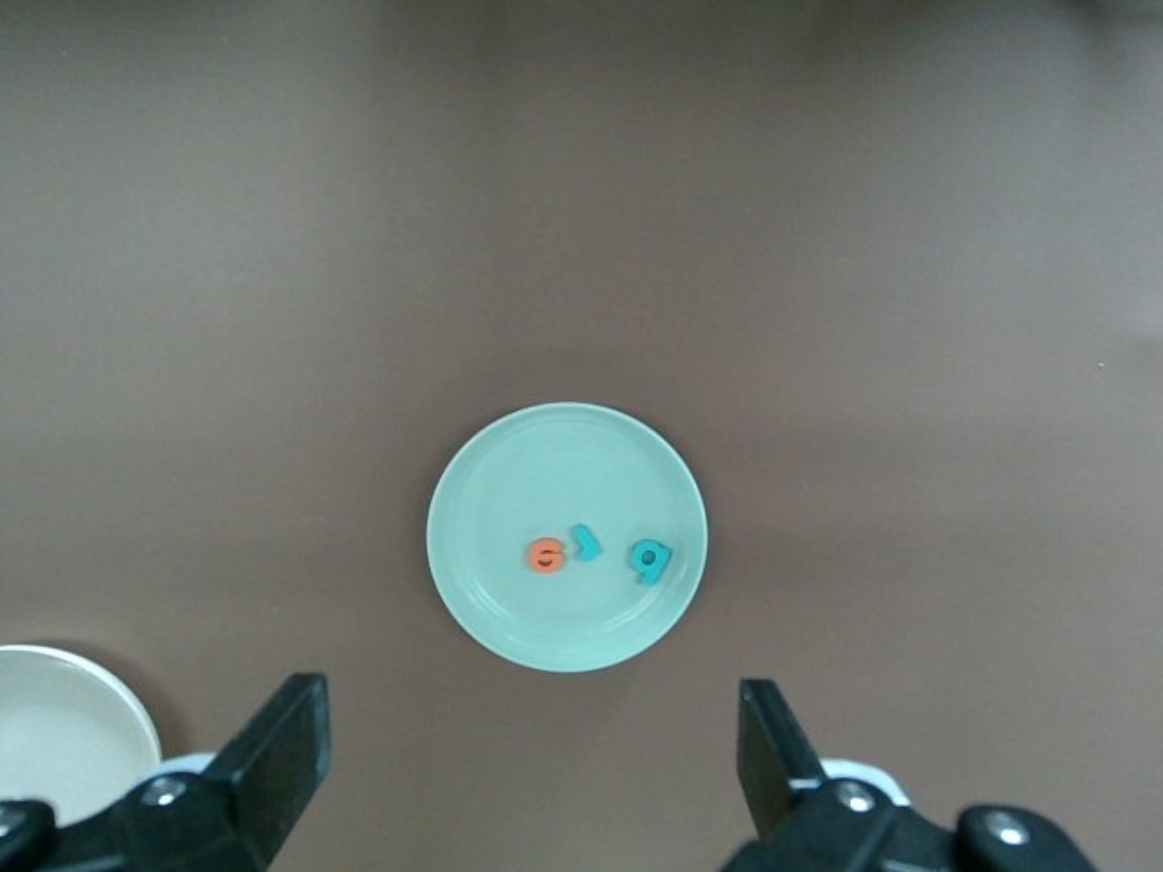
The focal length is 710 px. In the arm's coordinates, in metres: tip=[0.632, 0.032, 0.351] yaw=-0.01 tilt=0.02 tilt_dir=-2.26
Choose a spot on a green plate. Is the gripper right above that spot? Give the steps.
Green plate: pixel (546, 465)
Going straight down, the gripper lands at: (574, 457)
Error right in the picture: about -0.020 m
Error up in the picture: about -0.006 m
Picture right, in the arm's axes = (cos(yaw), sin(yaw)) = (cos(-0.01), sin(-0.01)) = (1.000, -0.010)
Picture up, in the arm's axes = (-sin(yaw), cos(yaw)) = (0.010, 1.000)
Move = error right * picture right + error up * picture up = -0.020 * (1.000, -0.010) + (-0.006) * (0.010, 1.000) = (-0.020, -0.006) m
Target = tip + move = (0.632, 0.032) + (-0.020, -0.006) = (0.612, 0.026) m
Distance to move = sqrt((-0.020)^2 + (-0.006)^2) = 0.021 m
Lined up (within 0.02 m)? 0.021 >= 0.02, so no
